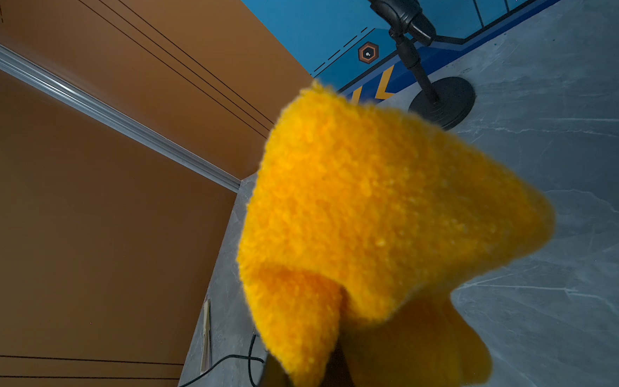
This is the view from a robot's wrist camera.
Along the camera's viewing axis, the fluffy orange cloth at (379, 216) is 2.4 in out.
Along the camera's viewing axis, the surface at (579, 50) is 12.9 in out.
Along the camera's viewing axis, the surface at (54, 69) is 26.3 in out.
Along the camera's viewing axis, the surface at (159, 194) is 33.2 in out.
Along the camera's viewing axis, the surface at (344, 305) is 2.8 in out.
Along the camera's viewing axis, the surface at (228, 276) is 30.2 in out.
